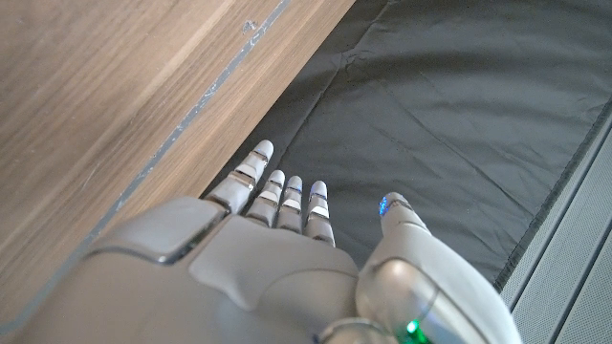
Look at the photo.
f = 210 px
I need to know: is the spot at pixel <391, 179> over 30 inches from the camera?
no
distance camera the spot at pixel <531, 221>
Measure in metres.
It's roughly 0.667 metres from the lens.
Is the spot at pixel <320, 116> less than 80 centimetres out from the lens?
yes
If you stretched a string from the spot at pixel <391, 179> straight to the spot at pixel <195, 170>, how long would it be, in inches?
Somewhere around 19.5 inches.
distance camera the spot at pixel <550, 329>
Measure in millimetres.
Depth: 1027 millimetres.
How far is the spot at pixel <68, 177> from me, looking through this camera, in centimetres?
About 18.1 centimetres.
